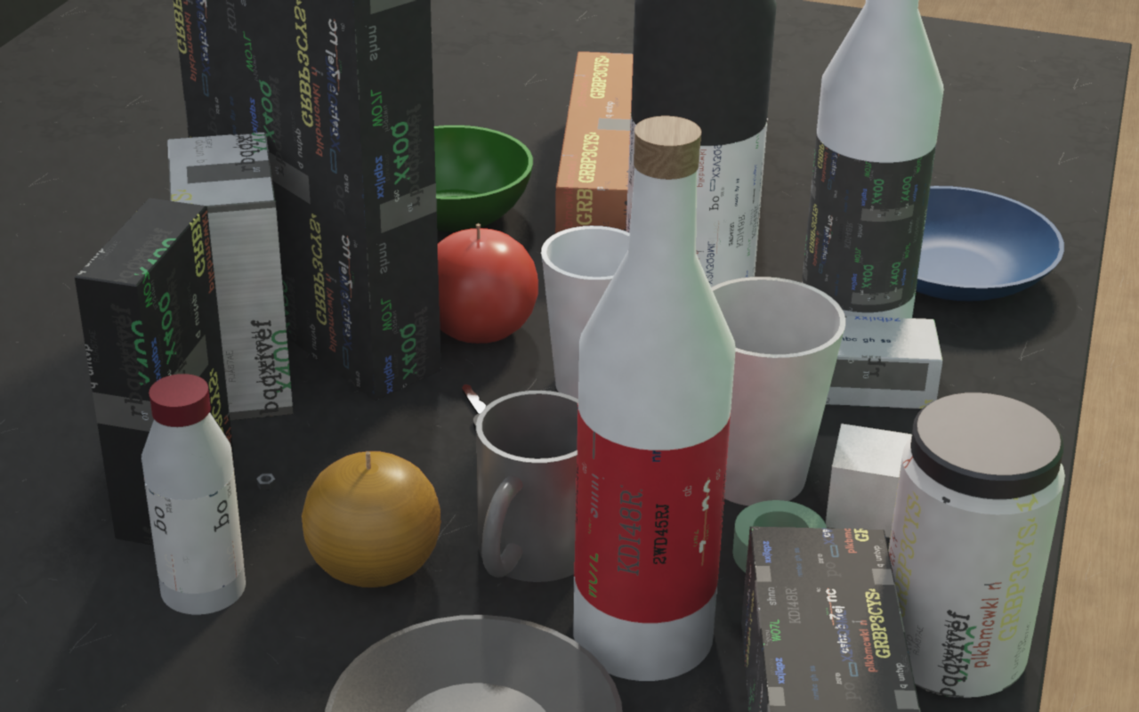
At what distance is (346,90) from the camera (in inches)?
41.57

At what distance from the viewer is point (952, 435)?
89.3 centimetres

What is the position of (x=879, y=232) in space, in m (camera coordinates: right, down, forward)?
(0.198, -0.079, 1.157)

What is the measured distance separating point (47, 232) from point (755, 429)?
1.946 feet

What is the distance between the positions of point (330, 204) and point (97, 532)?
0.794 feet

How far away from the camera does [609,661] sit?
37.55 inches

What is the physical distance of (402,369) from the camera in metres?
1.171

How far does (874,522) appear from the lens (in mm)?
1055

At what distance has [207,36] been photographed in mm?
1157

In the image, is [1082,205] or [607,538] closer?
[607,538]

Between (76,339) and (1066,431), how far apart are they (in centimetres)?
65.4

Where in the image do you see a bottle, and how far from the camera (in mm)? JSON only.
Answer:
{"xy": [191, 499], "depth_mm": 950}

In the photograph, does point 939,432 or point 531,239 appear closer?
point 939,432

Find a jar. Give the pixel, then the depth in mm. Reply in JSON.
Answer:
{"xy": [973, 538], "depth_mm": 883}

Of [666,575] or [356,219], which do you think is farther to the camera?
[356,219]

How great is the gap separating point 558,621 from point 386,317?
0.250 m

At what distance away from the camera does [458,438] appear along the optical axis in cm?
113.4

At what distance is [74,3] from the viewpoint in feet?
5.608

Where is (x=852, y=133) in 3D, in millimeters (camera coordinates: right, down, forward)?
(176, -138, 1125)
